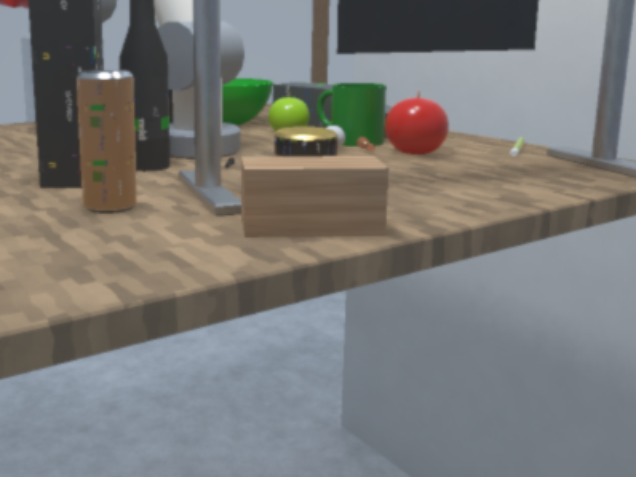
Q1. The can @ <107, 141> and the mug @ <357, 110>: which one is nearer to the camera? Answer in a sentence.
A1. When the can @ <107, 141> and the mug @ <357, 110> are compared by distance to the camera, the closer is the can.

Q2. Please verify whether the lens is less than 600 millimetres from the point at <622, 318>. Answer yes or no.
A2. No.

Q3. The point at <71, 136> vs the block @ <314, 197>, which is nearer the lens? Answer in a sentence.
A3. Looking at the point at <71, 136> and the block @ <314, 197>, what sits nearer the lens is the block @ <314, 197>.

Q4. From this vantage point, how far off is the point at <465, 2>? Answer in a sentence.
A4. In this image, the depth of the point at <465, 2> is roughly 751 millimetres.

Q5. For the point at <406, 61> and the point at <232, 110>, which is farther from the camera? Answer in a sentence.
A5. Of the point at <406, 61> and the point at <232, 110>, the one farther from the camera is the point at <406, 61>.

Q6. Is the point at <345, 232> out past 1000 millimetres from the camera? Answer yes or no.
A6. No.

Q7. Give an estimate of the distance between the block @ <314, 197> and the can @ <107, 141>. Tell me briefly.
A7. Straight-line distance, the block @ <314, 197> to the can @ <107, 141>: 200 millimetres.

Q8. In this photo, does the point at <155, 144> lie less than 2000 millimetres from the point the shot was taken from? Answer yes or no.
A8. Yes.

